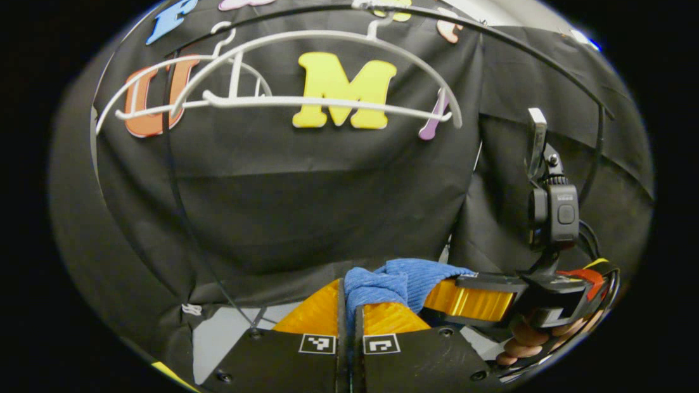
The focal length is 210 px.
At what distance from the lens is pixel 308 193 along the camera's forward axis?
73.3cm

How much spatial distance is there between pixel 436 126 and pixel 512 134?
0.41 meters

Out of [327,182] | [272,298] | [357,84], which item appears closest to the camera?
[357,84]

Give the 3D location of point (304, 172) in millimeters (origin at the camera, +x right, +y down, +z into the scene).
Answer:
(-156, -93, 683)

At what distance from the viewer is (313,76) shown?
0.51 metres

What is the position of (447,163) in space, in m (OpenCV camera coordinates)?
(0.456, -0.171, 0.851)

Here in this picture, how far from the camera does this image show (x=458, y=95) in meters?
0.68

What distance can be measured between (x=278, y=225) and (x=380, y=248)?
51.3 centimetres

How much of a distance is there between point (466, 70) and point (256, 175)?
39.49 inches

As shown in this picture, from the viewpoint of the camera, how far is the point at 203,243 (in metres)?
0.63

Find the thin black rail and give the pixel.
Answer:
[516,43]

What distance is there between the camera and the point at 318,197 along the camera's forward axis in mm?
758

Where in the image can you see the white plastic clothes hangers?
(278, 103)

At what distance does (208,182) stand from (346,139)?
50.2 centimetres

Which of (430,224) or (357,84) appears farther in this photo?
(430,224)

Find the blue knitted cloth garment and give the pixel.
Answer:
(400, 283)

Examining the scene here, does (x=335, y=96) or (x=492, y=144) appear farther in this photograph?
(x=492, y=144)

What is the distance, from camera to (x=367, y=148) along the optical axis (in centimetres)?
72.3

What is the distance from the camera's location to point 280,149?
0.60 metres

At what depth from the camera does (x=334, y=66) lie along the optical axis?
0.51 m
